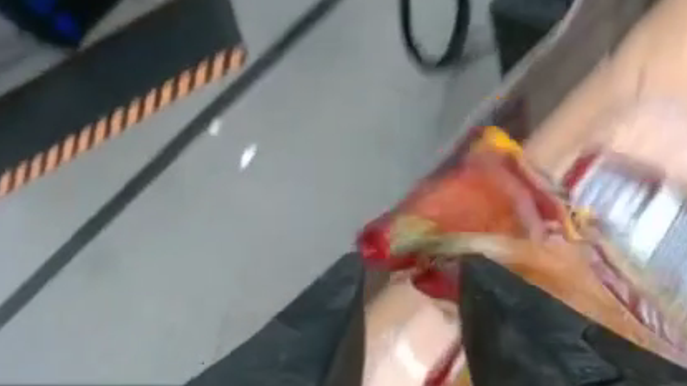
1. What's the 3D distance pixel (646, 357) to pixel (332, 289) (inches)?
1.8
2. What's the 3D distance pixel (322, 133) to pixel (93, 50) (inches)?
42.3
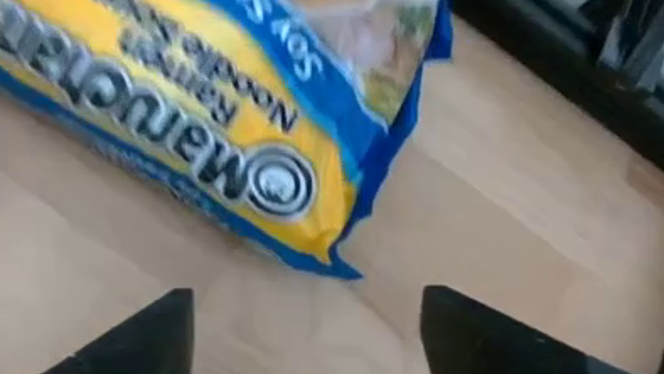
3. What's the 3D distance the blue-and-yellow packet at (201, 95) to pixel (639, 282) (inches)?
7.1
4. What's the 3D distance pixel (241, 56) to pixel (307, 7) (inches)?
1.1
